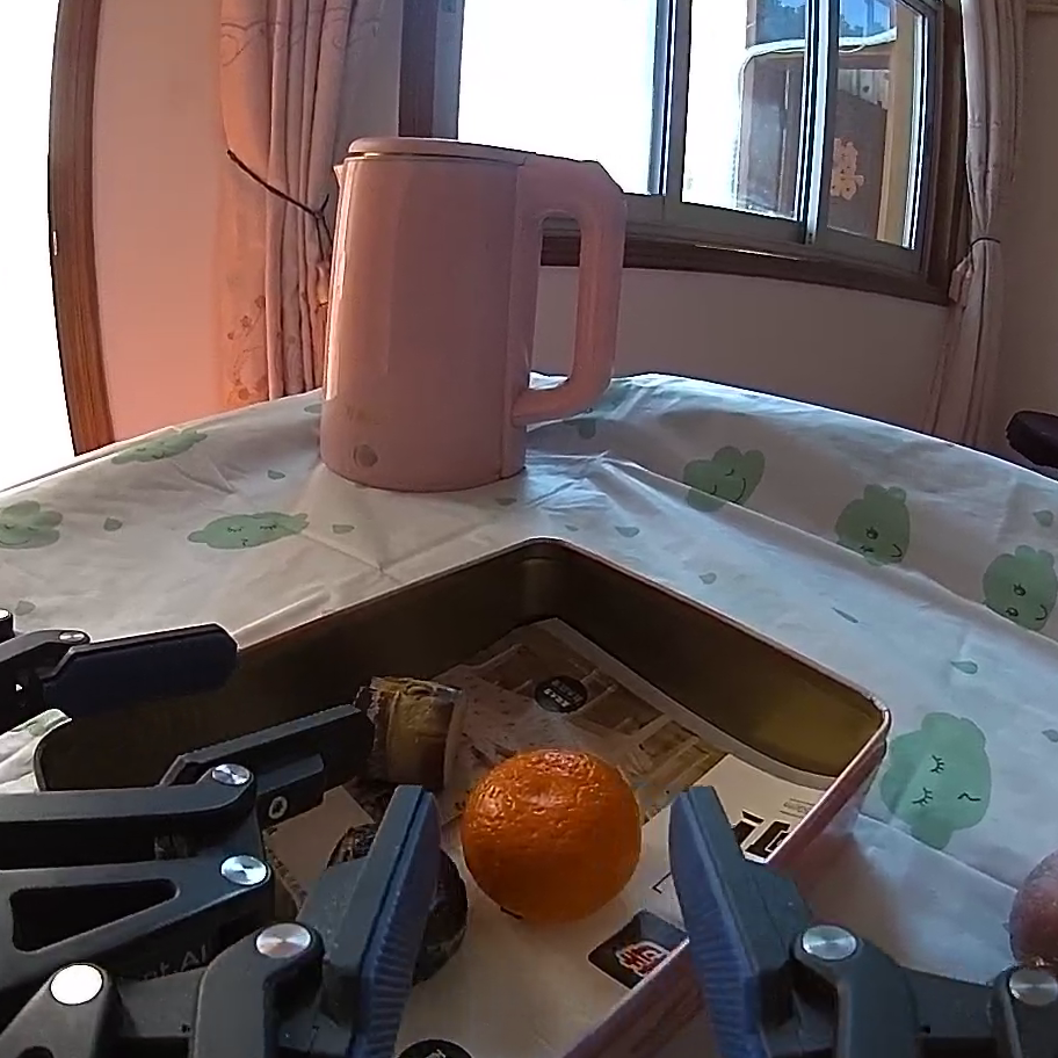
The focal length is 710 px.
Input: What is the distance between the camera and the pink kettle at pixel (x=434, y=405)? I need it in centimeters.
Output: about 40.5 centimeters
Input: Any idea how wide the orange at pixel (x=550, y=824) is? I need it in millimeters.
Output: about 44 millimeters
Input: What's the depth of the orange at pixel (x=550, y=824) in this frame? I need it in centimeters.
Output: about 16.3 centimeters
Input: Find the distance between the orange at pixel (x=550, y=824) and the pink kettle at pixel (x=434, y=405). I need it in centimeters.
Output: about 30.6 centimeters
